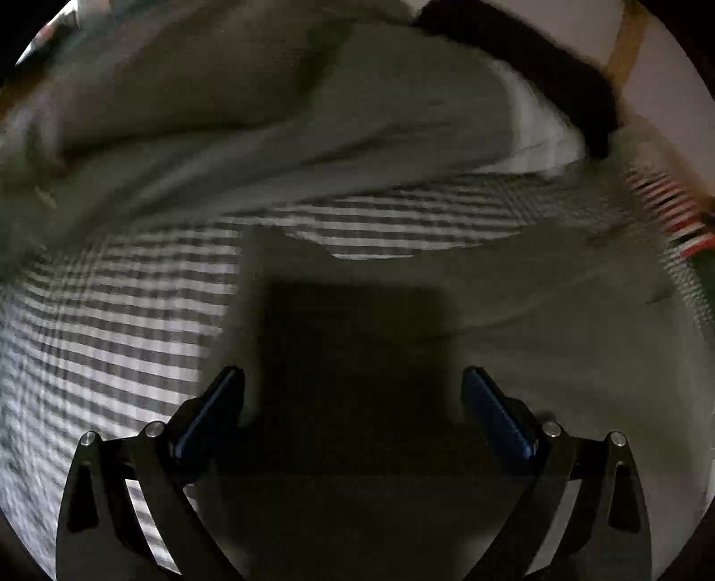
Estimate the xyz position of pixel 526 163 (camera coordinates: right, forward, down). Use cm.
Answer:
(18.4, 22.5, -14.3)

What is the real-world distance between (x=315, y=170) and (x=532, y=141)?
0.233 m

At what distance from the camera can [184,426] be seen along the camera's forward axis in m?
0.064

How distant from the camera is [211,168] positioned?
0.461ft

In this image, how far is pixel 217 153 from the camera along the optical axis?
0.136m

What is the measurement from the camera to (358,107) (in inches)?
6.13

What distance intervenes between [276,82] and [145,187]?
10.7 centimetres

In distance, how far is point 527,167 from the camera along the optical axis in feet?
0.744

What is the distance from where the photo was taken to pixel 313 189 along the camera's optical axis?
0.166 m

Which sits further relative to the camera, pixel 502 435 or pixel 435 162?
pixel 435 162

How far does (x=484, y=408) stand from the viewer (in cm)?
8.5

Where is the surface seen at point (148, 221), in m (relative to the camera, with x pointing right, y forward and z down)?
(-0.139, 0.140, -0.051)

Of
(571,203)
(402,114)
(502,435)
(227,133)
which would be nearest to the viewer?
(502,435)

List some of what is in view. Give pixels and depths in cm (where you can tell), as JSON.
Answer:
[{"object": "large grey-green garment", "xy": [277, 129], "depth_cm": 14.4}, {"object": "grey-and-white checked bedsheet", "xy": [112, 313]}, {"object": "red-striped cloth", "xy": [670, 209]}]

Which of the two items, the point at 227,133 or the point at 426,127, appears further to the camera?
the point at 426,127

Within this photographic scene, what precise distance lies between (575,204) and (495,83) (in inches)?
6.18

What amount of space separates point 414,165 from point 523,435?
0.619 ft

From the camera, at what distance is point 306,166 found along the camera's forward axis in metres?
0.167
